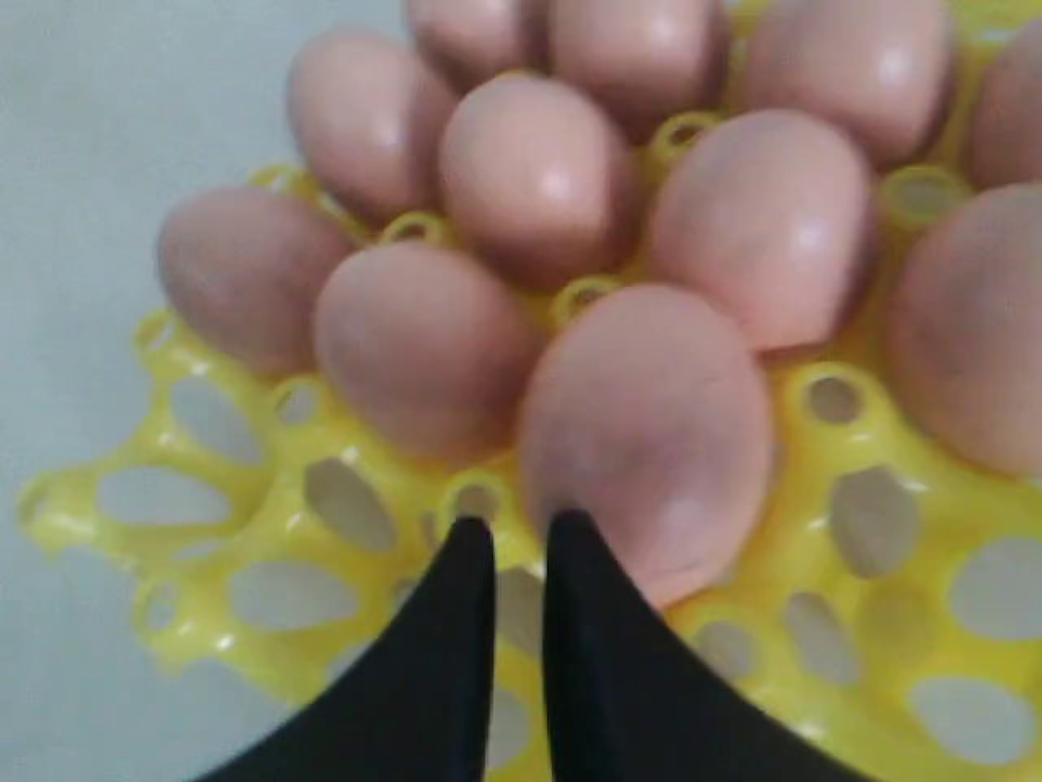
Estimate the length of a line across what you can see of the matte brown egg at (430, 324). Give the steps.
Physical span: about 3.9 cm
Edges: (390, 441), (455, 251)
Span in the image = sqrt((455 - 390)^2 + (441 - 251)^2) = 201 px
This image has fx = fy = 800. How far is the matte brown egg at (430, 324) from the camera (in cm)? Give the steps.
Distance from the camera = focal length * physical span / span in the image = 800 * 3.9 / 201 = 15.5 cm
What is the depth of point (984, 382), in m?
0.125
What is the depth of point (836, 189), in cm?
13.7
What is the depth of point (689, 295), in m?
0.138
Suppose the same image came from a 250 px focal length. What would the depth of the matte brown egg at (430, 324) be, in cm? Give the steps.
Distance from the camera = focal length * physical span / span in the image = 250 * 3.9 / 201 = 4.9 cm
